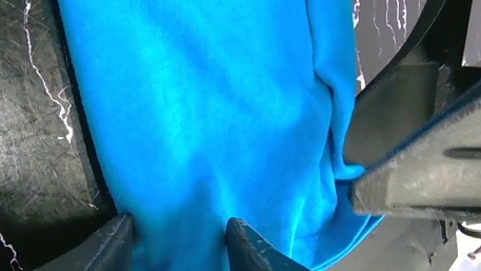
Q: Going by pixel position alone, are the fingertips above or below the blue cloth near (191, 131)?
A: Below.
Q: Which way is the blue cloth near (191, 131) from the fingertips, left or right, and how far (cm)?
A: Right 0.5 cm.
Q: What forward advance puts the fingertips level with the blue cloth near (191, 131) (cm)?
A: About 3.0 cm.
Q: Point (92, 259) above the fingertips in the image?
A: No.
